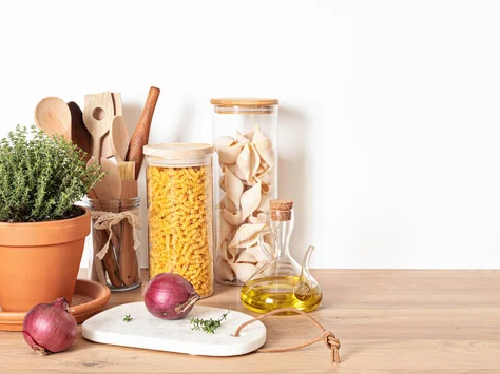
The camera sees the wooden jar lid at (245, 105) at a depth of 1.75 m.
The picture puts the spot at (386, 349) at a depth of 1.51 m.
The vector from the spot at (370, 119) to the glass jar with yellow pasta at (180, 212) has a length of 0.35 m.
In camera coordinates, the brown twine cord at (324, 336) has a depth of 1.50 m.
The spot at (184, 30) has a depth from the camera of 1.82 m.
